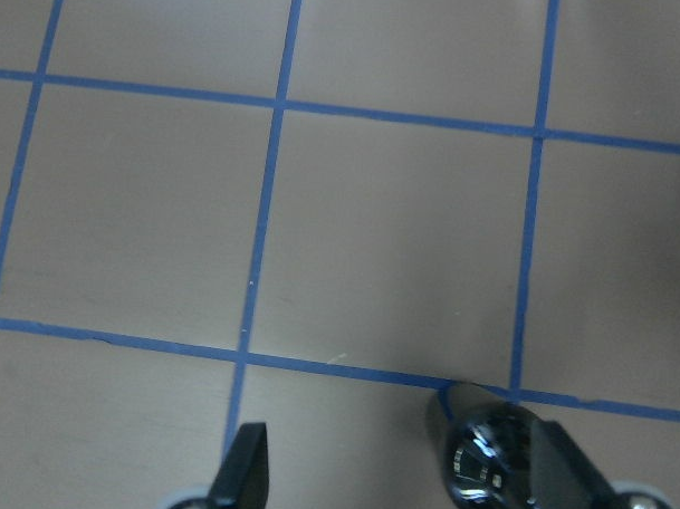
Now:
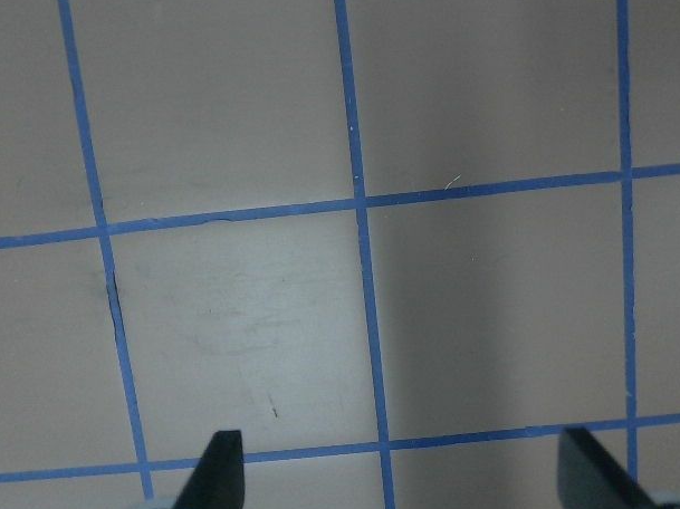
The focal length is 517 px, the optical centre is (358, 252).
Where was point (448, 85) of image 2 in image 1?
[353, 264]
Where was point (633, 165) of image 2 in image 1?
[522, 387]
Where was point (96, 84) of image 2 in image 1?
[32, 187]
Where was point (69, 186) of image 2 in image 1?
out of view
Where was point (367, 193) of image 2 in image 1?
[250, 349]
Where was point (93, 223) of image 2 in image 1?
out of view
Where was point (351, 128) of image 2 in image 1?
[251, 282]
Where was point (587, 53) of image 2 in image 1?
[491, 265]
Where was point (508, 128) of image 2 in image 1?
[402, 319]
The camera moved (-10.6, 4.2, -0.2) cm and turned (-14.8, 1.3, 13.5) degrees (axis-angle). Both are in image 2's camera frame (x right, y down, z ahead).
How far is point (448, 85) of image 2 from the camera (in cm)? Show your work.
Same point in image 1: (353, 264)
Lens distortion: small
Corrected for the turn = (353, 264) rotated by (14.8, -1.3, -13.5) degrees = (328, 132)
Parallax in x = 328 − 448 = -120 px
Pixels from centre = 328 − 358 = -30 px
Depth = (focal length × move right − pixels from centre × move ahead) ÷ parallax = (517 × (-10.6) − (-30) × (-0.2)) ÷ (-120) = (-5480.2 − 6) ÷ (-120) = -5486.2 ÷ (-120) = 45.7 cm
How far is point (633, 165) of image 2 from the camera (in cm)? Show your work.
Same point in image 1: (522, 387)
Lens distortion: small
Corrected for the turn = (522, 387) rotated by (14.8, -1.3, -13.5) degrees = (516, 212)
Parallax in x = 516 − 633 = -117 px
Pixels from centre = 516 − 358 = 158 px
Depth = (focal length × move right − pixels from centre × move ahead) ÷ parallax = (517 × (-10.6) − 158 × (-0.2)) ÷ (-117) = (-5480.2 − (-31.6)) ÷ (-117) = -5448.6 ÷ (-117) = 46.6 cm
